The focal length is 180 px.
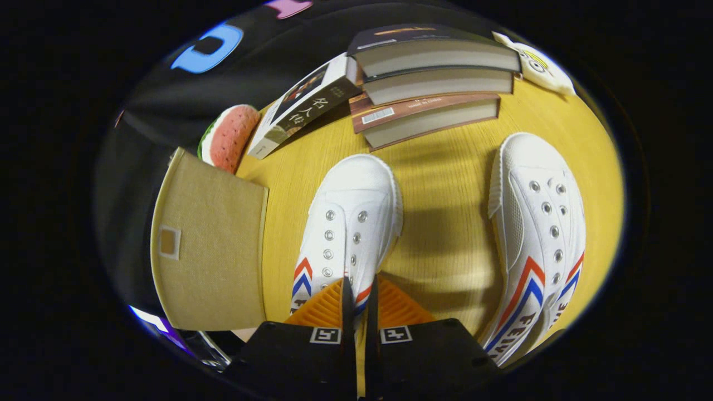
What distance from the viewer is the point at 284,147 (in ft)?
1.037

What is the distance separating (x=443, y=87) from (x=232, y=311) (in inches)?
15.65

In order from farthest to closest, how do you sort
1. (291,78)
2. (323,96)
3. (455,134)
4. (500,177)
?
(291,78), (323,96), (455,134), (500,177)

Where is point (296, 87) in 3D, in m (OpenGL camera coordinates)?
(-0.139, 0.291, -0.287)

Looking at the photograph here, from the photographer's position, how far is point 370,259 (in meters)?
0.131

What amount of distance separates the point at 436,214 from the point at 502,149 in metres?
0.089

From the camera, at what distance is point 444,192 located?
159 mm

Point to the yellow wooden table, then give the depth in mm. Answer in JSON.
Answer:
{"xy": [445, 184], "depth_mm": 160}

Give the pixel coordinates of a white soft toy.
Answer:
(537, 67)

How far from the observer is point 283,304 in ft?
0.686

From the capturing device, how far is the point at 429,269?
0.145 metres

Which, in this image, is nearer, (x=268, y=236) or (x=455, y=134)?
(x=455, y=134)

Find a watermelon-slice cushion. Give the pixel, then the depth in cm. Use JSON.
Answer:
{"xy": [229, 136], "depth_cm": 35.1}

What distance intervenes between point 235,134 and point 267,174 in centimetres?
22.4

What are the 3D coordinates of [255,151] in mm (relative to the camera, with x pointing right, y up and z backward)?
(-213, 131, -308)

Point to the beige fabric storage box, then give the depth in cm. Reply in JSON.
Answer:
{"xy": [209, 250], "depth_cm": 16.2}

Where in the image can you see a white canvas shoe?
(352,214)

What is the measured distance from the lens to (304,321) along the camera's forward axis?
3.10 inches

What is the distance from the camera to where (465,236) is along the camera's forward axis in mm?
138

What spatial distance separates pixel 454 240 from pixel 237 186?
0.283 m

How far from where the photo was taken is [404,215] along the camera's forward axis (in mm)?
171

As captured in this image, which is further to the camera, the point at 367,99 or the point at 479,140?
the point at 367,99
